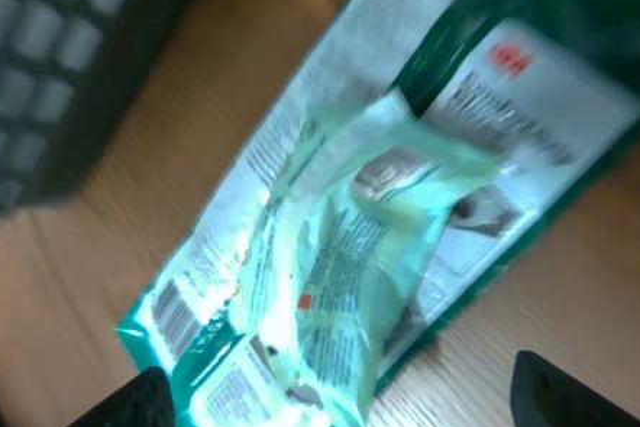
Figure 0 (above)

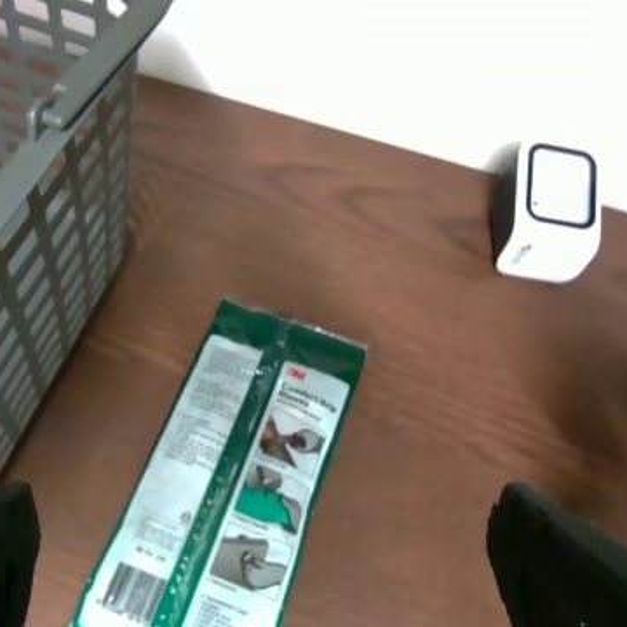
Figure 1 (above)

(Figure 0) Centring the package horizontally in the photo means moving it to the left.
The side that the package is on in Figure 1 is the left.
